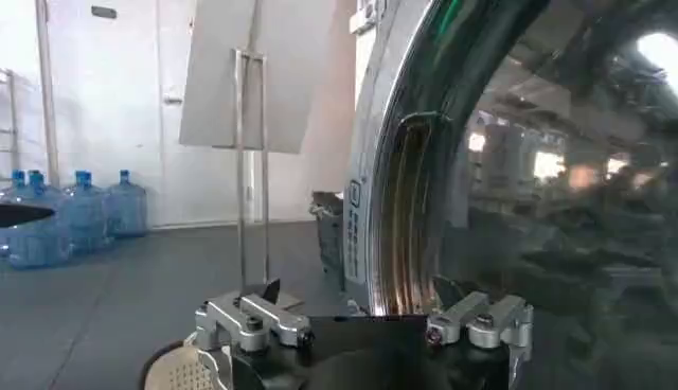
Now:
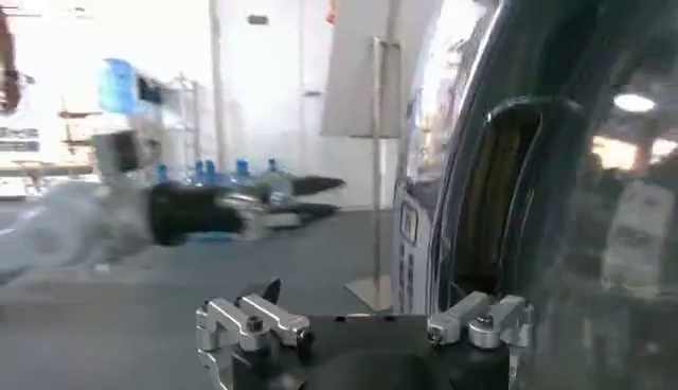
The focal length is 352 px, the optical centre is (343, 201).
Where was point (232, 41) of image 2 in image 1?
[69, 32]
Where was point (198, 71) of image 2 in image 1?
[16, 61]
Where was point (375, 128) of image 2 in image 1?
[238, 140]
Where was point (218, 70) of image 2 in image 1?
[49, 63]
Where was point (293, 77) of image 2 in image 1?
[151, 82]
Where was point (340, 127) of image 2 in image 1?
[200, 136]
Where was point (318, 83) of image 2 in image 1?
[178, 89]
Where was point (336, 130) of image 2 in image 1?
[195, 139]
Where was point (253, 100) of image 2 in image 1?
[99, 102]
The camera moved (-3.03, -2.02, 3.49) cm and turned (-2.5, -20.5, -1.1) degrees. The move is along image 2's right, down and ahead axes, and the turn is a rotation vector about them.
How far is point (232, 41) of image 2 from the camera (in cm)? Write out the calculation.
Match in image 1: (69, 32)
Lens distortion: small
Without the rotation = (69, 32) rotated by (2.5, 20.5, 1.1) degrees = (232, 41)
Disparity in x = 232 - 232 = 0 px, too small to triangulate
Estimated depth: about 341.8 cm
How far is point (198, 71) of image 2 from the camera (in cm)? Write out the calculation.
Match in image 1: (16, 61)
Lens distortion: small
Without the rotation = (16, 61) rotated by (2.5, 20.5, 1.1) degrees = (197, 70)
Disparity in x = 197 - 198 = -1 px, too small to triangulate
Estimated depth: about 333.1 cm
